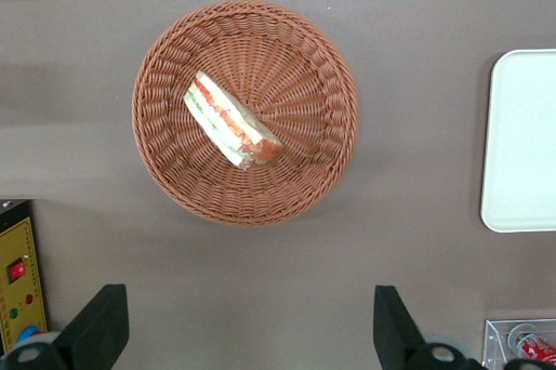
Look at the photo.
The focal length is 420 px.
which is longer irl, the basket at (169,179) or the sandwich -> The basket
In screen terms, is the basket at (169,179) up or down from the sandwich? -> Down
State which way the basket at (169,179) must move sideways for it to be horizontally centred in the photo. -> Right
